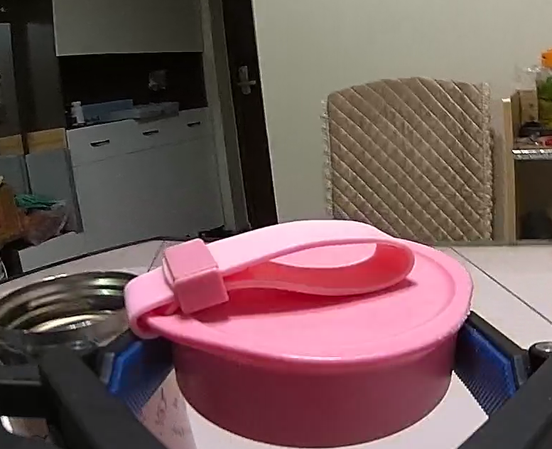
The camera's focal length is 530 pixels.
Pixel (x=540, y=114) vs pixel (x=366, y=324): is the first one farther from the camera? (yes/no)
Yes
camera to pixel (x=42, y=299) distance pls
Report lengths in mm. Roughly is fine. Digits only.
229
What's the distance between pixel (x=479, y=1) and pixel (x=540, y=114)? Report lengths in mm. Roughly is fine. Digits only.
342
